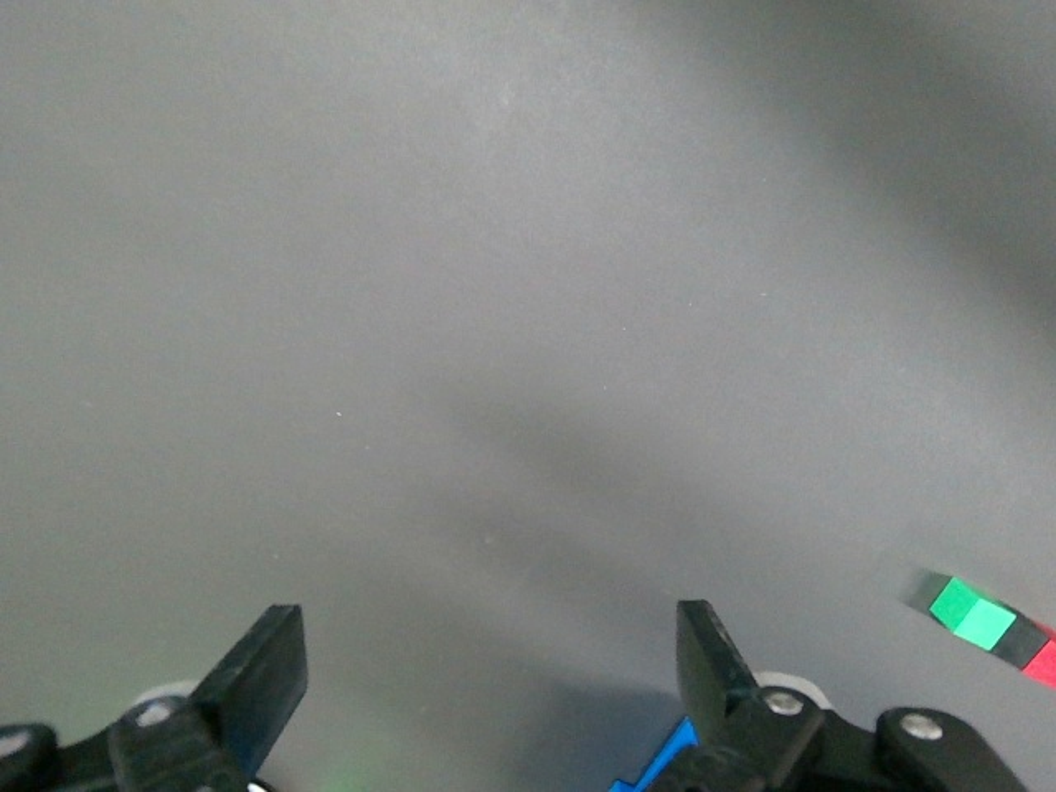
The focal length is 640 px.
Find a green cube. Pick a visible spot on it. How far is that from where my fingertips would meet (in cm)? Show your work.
Where the fingertips would meet: at (493, 644), depth ≈ 16.4 cm
Green cube: at (977, 619), depth ≈ 49.9 cm
Ahead = object depth − fingertip depth = 49.9 − 16.4 = 33.5 cm
Right of the fingertips ≈ 36.1 cm
Down from the fingertips ≈ 10.8 cm
Straight-line distance = √(ahead² + right² + down²) = √(33.5² + 36.1² + 10.8²) = 50.4 cm
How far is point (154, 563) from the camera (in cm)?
55.4
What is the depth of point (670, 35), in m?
0.427
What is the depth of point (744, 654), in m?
0.553
